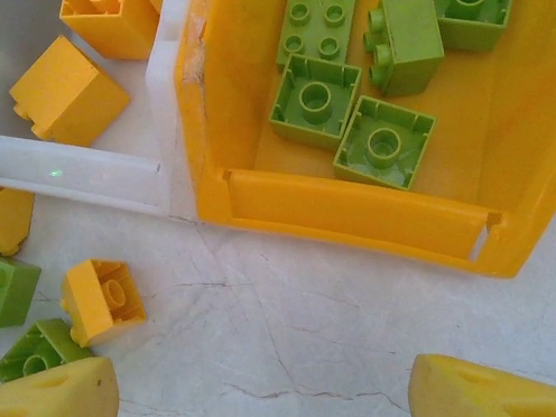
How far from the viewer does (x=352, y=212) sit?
0.16 m

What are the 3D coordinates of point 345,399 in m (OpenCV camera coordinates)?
(0.029, 0.082, 0.188)

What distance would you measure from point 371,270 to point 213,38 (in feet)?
0.38

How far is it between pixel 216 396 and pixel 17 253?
0.433ft

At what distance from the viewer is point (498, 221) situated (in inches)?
5.73

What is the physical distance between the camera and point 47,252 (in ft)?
0.74

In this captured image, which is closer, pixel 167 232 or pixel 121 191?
pixel 121 191

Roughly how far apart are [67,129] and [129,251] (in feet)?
0.22

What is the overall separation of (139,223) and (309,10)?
0.13 metres

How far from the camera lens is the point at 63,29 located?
235 mm

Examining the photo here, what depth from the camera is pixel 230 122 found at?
169mm

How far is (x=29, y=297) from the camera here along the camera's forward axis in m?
0.22

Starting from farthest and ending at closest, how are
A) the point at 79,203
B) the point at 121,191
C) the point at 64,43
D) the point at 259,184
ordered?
the point at 79,203, the point at 64,43, the point at 121,191, the point at 259,184

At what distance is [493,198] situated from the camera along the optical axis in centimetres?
16.5

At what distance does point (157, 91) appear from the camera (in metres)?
0.14

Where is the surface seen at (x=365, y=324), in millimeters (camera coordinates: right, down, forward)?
(38, 50, 192)

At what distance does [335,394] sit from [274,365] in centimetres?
2.9

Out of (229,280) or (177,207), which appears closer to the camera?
(177,207)

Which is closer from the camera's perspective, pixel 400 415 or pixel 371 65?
pixel 400 415

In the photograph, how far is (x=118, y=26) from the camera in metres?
0.20

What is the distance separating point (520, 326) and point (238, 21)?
163 millimetres

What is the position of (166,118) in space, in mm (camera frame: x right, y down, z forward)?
(-39, -31, 151)

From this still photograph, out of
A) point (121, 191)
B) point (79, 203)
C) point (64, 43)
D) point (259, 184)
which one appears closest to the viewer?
point (259, 184)
